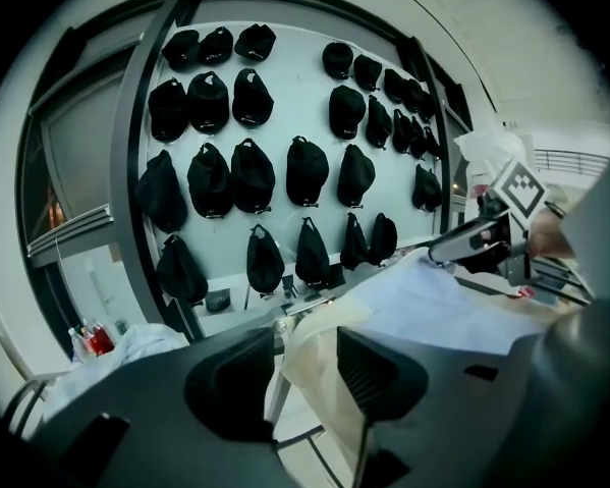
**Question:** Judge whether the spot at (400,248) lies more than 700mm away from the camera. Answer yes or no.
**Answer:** yes

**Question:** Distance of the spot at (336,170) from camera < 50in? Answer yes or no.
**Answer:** yes

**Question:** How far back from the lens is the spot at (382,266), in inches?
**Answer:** 31.0in

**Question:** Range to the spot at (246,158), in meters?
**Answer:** 0.432m

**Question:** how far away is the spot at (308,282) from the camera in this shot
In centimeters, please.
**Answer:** 66.0cm

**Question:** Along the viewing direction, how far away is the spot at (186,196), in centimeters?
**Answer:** 44.6cm

